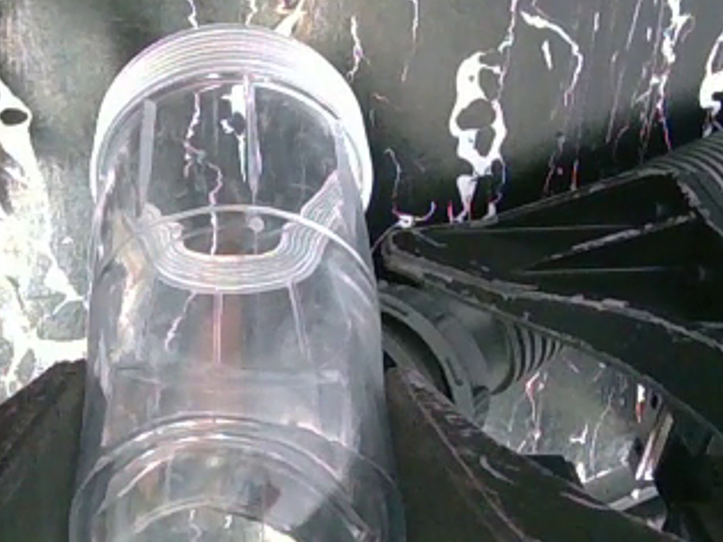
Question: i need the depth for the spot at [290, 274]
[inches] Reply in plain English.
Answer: It's 5.2 inches away.

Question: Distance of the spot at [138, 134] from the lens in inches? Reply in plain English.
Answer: Roughly 6.1 inches from the viewpoint.

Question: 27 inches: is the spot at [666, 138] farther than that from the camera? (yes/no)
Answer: no

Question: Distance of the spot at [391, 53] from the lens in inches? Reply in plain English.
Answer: It's roughly 11.2 inches from the lens.

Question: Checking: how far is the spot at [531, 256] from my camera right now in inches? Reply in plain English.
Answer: Roughly 9.6 inches from the viewpoint.

